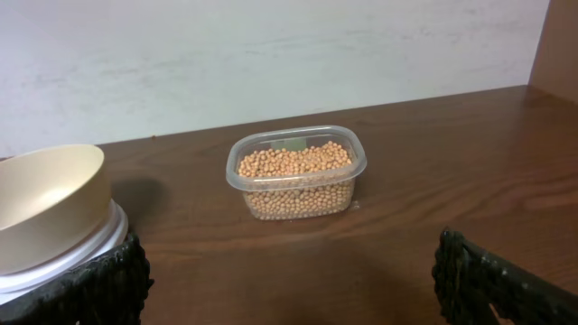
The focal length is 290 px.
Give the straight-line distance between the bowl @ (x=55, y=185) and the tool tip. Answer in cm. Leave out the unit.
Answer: 40.7
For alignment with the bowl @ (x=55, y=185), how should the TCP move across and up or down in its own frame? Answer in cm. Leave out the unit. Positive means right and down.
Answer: -29.9, 11.3
